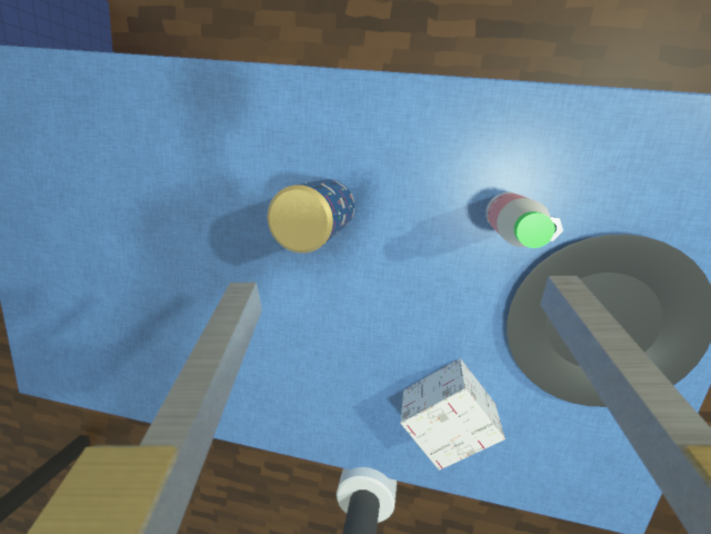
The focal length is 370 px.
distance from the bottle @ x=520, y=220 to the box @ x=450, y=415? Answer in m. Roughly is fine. 0.25 m
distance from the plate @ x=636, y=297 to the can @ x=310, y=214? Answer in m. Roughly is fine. 0.39 m
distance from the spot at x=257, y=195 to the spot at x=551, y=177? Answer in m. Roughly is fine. 0.35 m
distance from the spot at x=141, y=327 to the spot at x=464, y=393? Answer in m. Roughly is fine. 0.49 m
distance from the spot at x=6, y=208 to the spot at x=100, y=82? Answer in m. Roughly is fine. 0.26 m
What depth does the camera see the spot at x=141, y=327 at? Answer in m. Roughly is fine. 0.57 m
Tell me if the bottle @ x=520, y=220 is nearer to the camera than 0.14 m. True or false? false
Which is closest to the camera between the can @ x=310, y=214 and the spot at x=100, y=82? the can @ x=310, y=214
